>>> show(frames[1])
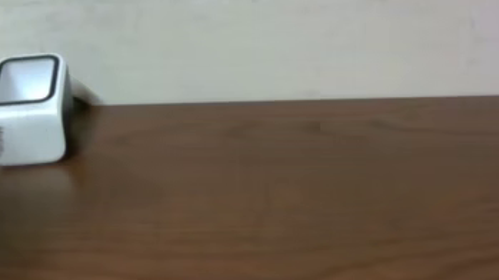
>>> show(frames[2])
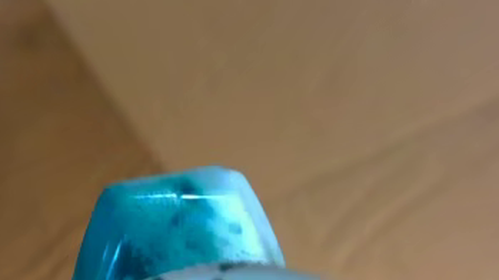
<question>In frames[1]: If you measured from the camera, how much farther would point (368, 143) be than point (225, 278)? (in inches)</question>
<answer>7.5</answer>
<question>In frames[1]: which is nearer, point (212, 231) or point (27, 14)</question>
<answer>point (212, 231)</answer>
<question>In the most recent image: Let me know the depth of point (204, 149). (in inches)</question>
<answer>21.7</answer>
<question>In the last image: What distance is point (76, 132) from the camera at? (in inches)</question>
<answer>22.3</answer>
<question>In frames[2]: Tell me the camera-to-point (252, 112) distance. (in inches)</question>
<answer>19.9</answer>
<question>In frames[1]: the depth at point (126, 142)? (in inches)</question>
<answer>20.5</answer>
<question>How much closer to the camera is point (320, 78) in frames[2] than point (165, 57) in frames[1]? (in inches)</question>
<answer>5.0</answer>
